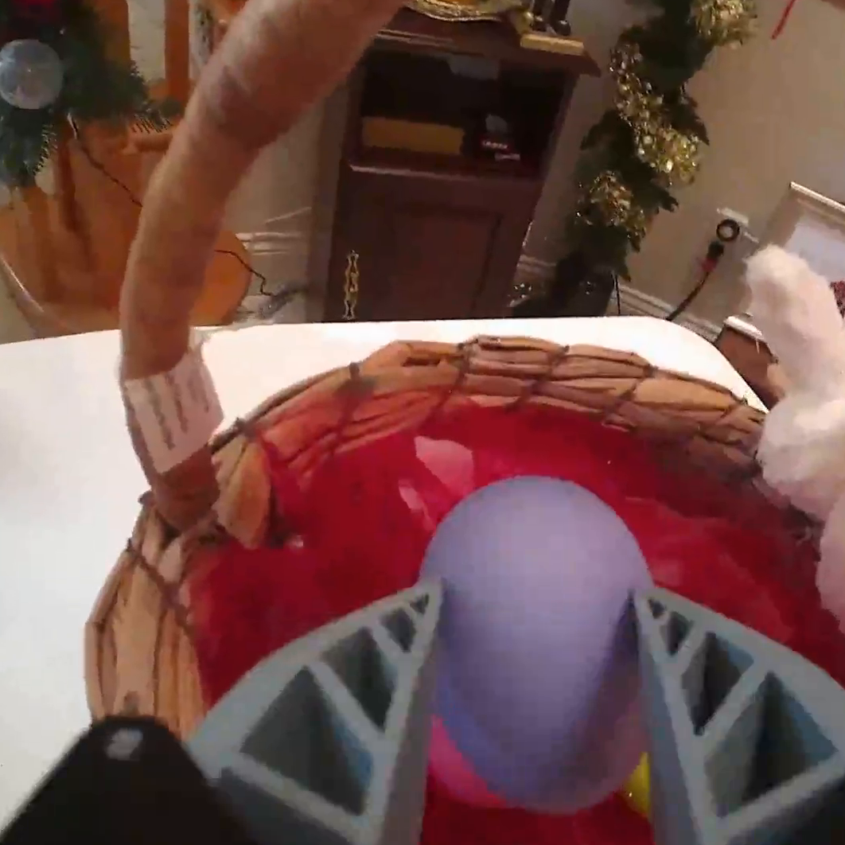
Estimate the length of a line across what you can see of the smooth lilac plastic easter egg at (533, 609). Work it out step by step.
True size ≈ 5.3 cm
Endpoints: (524, 808), (540, 477)
Apparent size = sqrt((540 - 524)^2 + (808 - 477)^2) = 331 px
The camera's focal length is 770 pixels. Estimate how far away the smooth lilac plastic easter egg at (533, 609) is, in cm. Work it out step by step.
Depth = focal length * true size / apparent size = 770 * 5.3 / 331 = 12.3 cm
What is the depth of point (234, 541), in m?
0.187
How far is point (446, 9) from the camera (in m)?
0.998
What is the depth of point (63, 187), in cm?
108.7
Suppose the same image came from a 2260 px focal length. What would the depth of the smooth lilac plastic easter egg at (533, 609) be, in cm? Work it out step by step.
Depth = focal length * true size / apparent size = 2260 * 5.3 / 331 = 36.2 cm
